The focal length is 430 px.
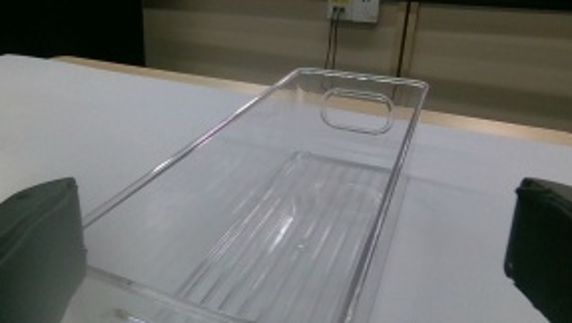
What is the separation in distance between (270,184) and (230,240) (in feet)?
0.231

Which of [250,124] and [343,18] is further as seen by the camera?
[343,18]

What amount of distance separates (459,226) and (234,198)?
145mm

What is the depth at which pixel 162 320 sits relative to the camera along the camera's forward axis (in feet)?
0.412

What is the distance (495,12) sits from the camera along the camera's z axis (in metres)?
1.353

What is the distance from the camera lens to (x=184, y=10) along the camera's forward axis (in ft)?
5.507

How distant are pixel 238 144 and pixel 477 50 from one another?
136.1 cm

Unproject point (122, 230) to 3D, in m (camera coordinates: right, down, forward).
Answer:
(-0.068, 0.028, 0.174)

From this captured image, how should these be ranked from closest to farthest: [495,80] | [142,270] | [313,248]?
[142,270] < [313,248] < [495,80]

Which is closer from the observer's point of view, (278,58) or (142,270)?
(142,270)

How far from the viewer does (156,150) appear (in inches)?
14.54

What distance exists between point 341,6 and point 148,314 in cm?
146.8

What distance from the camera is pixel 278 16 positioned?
156.2 centimetres

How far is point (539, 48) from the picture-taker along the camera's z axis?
53.40 inches

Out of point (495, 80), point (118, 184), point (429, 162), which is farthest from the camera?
point (495, 80)

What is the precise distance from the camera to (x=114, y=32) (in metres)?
1.400

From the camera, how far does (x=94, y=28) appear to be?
133.7 centimetres

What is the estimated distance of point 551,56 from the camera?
1355mm

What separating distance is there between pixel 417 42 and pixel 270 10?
52.2cm

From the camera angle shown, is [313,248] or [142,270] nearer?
[142,270]

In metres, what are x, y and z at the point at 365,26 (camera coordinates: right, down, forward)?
(0.266, -0.455, 1.488)

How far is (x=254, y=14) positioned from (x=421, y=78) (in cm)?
63.7

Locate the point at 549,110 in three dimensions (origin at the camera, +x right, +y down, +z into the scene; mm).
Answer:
(828, -161, 1426)
